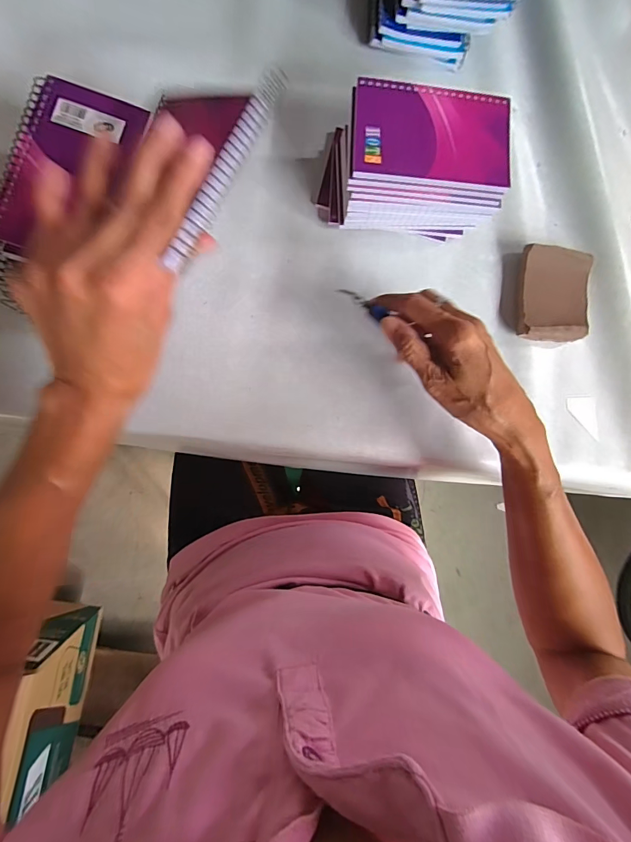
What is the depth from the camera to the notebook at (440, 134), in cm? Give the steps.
Edge pixels: (351, 126), (510, 142)
Physical span across the view ≈ 13.0 cm
Span in the image = √((510 − 351)² + (142 − 126)²) = 160 px
Focal length ≈ 390 px
Distance from the camera = focal length × physical span / span in the image = 390 × 13.0 / 160 = 31.7 cm
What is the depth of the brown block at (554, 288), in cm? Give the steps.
Edge pixels: (554, 245), (554, 342)
Physical span across the view ≈ 9.3 cm
Span in the image = 342 − 245 = 97 px
Distance from the camera = focal length × physical span / span in the image = 390 × 9.3 / 97 = 37.4 cm
